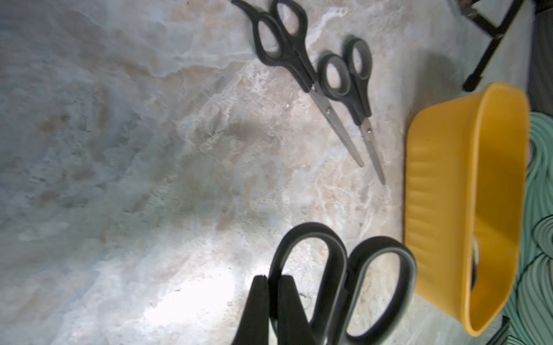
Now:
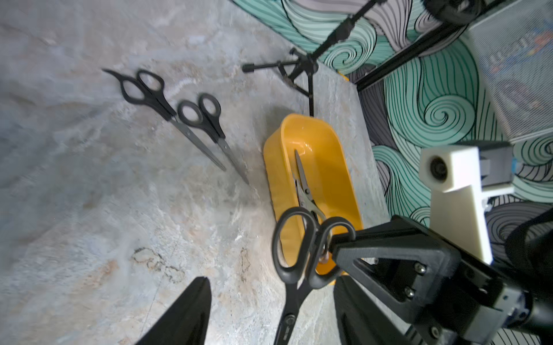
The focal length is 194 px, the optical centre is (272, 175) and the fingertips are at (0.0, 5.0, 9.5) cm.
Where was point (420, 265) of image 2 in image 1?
out of view
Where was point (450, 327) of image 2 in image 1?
out of view
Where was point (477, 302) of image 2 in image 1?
out of view
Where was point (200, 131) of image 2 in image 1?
[340, 105]
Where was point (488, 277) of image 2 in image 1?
out of view
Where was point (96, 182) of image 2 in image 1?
[228, 194]
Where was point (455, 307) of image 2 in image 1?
out of view
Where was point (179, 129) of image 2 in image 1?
[317, 105]
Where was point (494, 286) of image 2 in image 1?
out of view
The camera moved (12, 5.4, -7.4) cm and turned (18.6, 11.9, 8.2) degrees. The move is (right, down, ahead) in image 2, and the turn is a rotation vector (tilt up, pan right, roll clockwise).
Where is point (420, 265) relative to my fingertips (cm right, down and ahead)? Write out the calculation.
Same point in image 1: out of view, so can't triangulate
Depth by eye ~ 14.9 cm
Right of the camera ~ 11.4 cm
Down from the camera ~ 6.5 cm
From the fingertips = (right, down, depth) - fingertips = (11.4, 6.5, 14.9) - (0.0, 5.0, 9.5) = (11.4, 1.5, 5.4) cm
Between the fingers? no
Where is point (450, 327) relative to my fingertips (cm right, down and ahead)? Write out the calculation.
Same point in image 1: out of view, so can't triangulate
Depth by eye ~ 13.9 cm
Right of the camera ~ 12.9 cm
Down from the camera ~ 10.2 cm
From the fingertips = (right, down, depth) - fingertips = (12.9, 10.2, 13.9) - (0.0, 5.0, 9.5) = (12.9, 5.2, 4.4) cm
Between the fingers? no
